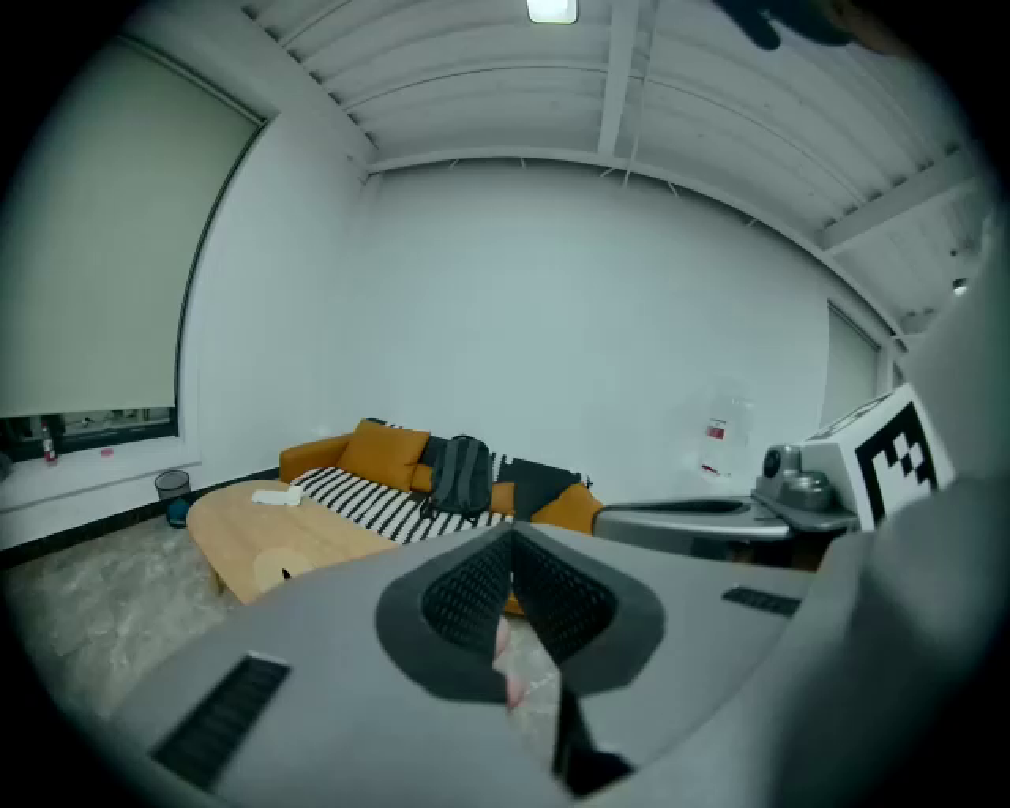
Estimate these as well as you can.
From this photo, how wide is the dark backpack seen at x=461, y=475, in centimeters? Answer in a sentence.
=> The real width of the dark backpack seen at x=461, y=475 is roughly 31.8 cm.
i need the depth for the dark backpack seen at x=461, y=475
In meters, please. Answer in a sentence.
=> The dark backpack seen at x=461, y=475 is at a depth of 1.237 m.
